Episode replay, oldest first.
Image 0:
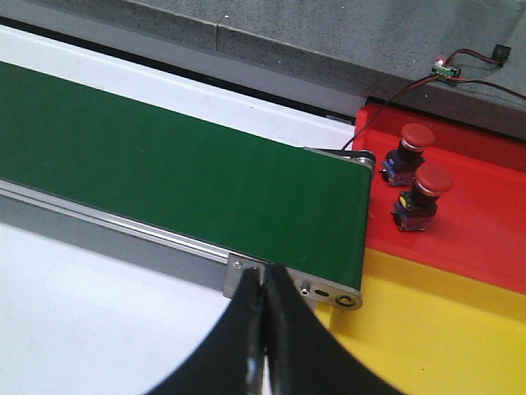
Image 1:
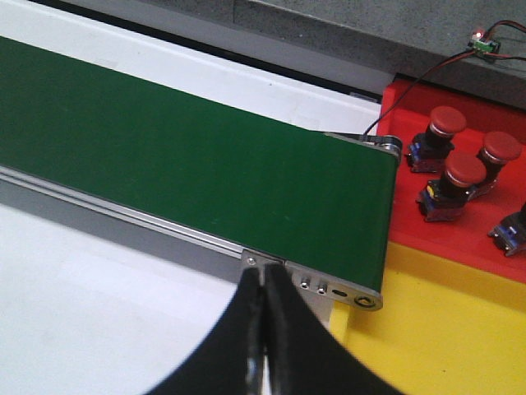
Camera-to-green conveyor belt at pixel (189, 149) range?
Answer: 37.2 cm.
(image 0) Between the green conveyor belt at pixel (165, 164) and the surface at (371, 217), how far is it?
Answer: 24.2 cm.
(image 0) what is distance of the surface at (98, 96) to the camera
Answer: 43.8 cm.
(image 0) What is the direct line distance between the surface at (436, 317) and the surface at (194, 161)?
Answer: 27.8 cm.
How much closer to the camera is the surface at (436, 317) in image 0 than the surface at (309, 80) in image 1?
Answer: 17.3 cm.
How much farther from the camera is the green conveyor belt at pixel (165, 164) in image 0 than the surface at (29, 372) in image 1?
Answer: 7.5 cm.
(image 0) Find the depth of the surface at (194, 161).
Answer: 39.4 cm.
